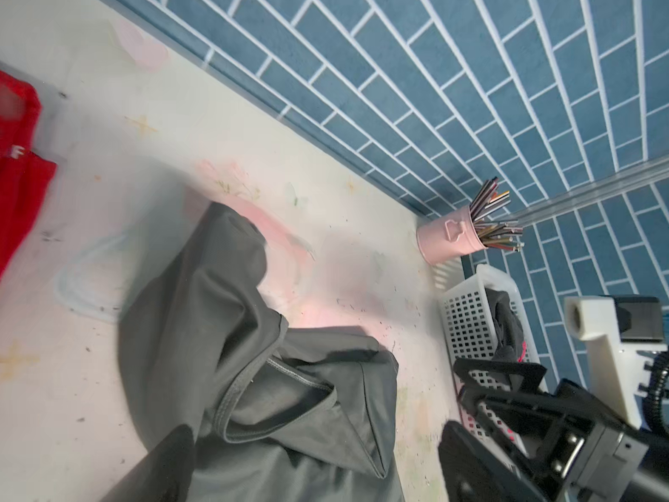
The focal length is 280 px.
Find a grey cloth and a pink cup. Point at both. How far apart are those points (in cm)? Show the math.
Grey cloth: pixel (284, 400), depth: about 28.0 cm
Pink cup: pixel (446, 237), depth: about 59.7 cm
Difference across the image: about 35.4 cm
Depth difference = 59.7 - 28.0 = 31.7 cm
Distance = sqrt(difference across the image^2 + depth difference^2) = sqrt(35.4^2 + 31.7^2) = 47.5 cm
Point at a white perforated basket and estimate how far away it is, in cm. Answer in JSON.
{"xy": [471, 341], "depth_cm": 54.8}
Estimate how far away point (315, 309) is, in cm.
38.7
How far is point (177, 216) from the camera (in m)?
0.289
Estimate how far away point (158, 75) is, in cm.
31.7
